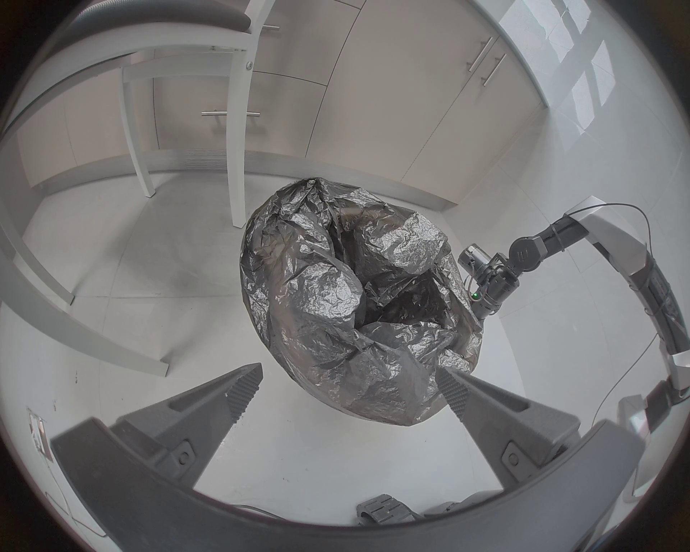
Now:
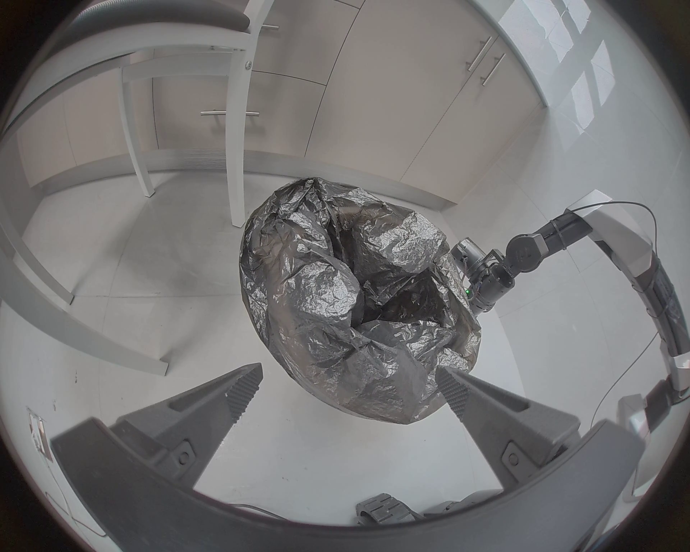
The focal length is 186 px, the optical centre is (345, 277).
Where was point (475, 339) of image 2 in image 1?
[477, 341]
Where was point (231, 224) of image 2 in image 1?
[232, 224]
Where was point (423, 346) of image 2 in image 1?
[424, 348]
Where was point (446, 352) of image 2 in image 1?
[448, 353]
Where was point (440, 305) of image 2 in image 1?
[441, 306]
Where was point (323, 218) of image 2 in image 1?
[324, 219]
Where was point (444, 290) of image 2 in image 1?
[445, 291]
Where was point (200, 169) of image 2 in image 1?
[201, 169]
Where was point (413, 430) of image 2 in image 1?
[414, 432]
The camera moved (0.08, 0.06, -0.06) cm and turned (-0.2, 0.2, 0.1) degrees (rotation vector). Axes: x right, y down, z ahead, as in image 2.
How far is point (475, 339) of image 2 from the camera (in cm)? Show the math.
In image 1: (477, 341)
Lens distortion: too large to triangulate
Depth by eye ≈ 17.2 cm
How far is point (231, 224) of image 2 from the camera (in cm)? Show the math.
In image 1: (232, 224)
Lens distortion: too large to triangulate
Depth by eye ≈ 43.1 cm
